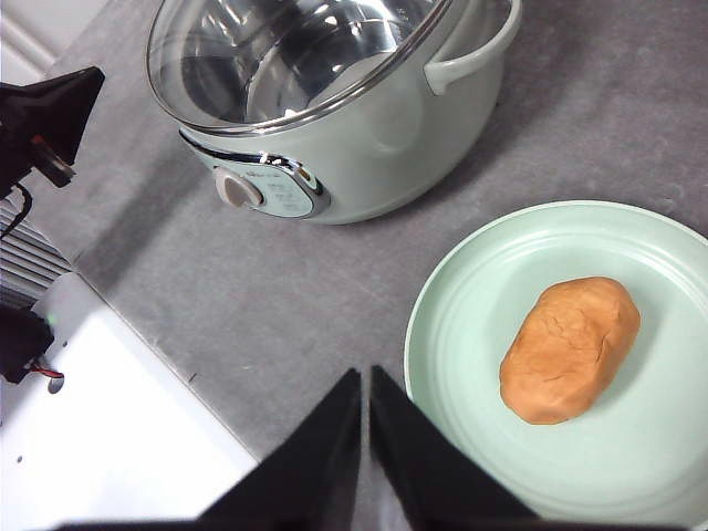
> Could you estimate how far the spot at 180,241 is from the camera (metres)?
It's about 0.480 metres away.
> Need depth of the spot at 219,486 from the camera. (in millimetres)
I'd say 361 millimetres.
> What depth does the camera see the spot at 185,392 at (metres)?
The camera is 0.406 metres from the spot at 185,392.
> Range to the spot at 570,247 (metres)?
0.331 metres, roughly.
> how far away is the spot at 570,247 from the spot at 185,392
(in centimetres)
Estimated: 31.2 centimetres.
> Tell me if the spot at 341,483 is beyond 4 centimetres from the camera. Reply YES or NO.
YES
